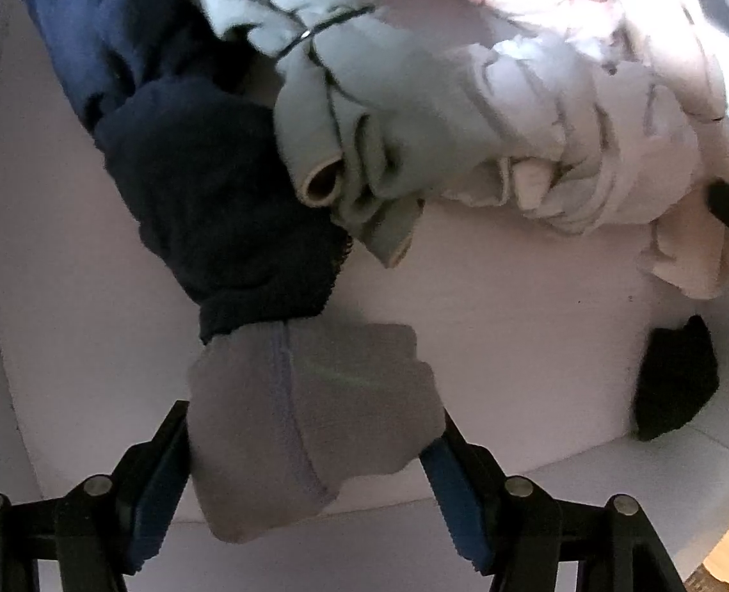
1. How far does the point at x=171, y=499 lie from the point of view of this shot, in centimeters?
7.5 cm.
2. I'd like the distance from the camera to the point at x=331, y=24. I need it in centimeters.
9.1 cm.
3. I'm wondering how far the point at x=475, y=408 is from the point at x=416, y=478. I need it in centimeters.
4.8 cm.
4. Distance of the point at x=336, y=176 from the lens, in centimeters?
10.0 cm.
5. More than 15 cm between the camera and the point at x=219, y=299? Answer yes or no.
No.
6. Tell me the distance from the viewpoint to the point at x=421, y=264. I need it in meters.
0.172 m.
